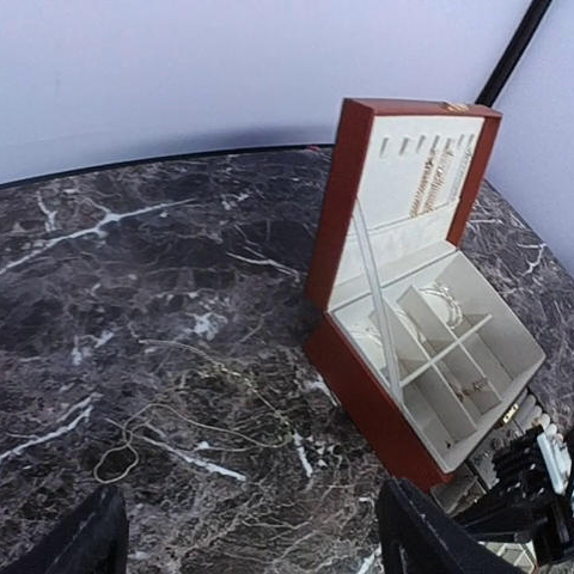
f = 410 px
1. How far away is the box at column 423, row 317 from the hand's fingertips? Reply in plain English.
37.7 cm.
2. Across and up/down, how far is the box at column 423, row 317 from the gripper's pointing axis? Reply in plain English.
It's 19.0 cm right and 11.1 cm down.
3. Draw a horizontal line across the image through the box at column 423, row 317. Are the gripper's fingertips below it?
Yes.
